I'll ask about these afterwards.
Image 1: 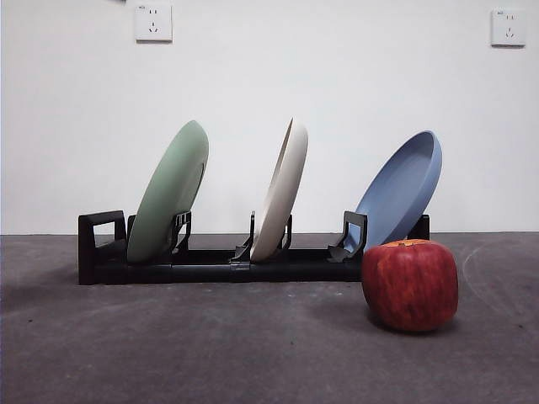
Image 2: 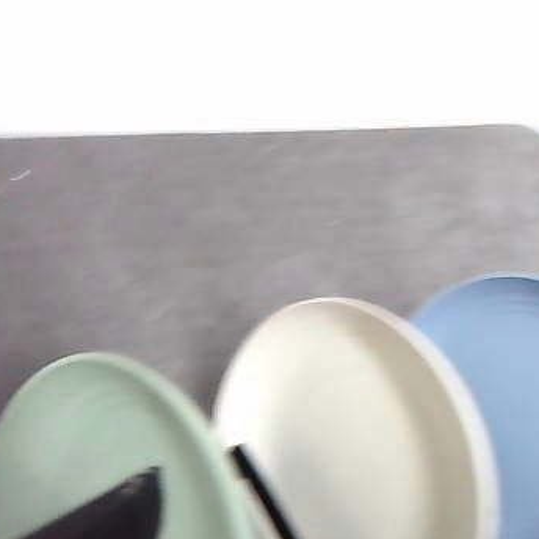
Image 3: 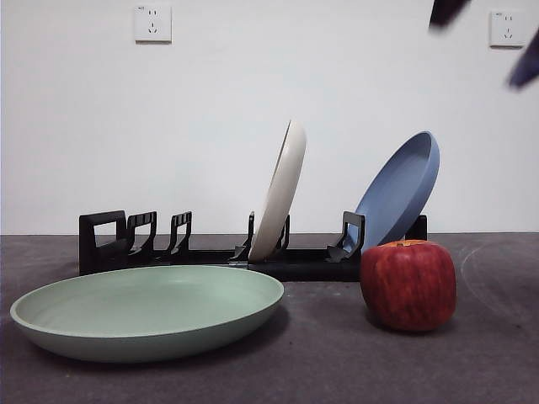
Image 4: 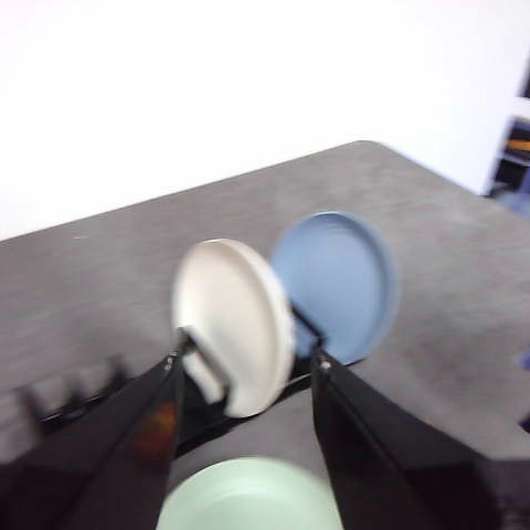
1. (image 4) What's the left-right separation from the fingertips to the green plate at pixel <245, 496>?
0.002 metres to the left
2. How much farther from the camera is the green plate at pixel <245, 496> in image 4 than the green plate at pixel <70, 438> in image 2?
0.152 metres
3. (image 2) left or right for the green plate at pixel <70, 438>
Left
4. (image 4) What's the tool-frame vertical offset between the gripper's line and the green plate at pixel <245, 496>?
0.331 metres down
